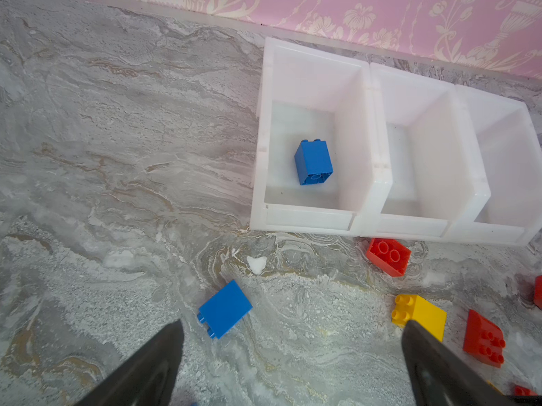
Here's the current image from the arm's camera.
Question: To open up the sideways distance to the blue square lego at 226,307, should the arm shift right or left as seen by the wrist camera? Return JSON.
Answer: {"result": "right"}

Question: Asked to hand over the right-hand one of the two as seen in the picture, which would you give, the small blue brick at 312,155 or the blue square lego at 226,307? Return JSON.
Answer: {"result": "the small blue brick"}

